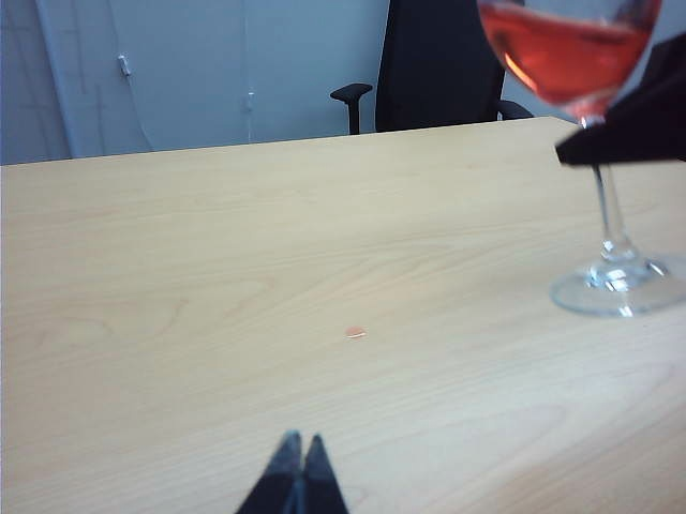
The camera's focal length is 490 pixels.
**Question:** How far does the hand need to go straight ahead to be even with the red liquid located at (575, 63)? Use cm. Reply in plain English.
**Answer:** Around 16.2 cm to go.

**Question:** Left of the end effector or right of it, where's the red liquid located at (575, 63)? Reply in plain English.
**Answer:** The red liquid located at (575, 63)? right.

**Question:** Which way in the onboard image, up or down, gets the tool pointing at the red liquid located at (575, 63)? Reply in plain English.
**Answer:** I'd say up.

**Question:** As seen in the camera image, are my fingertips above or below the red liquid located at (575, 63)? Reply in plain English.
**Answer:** The fingertips appear below the red liquid located at (575, 63) in the camera image.

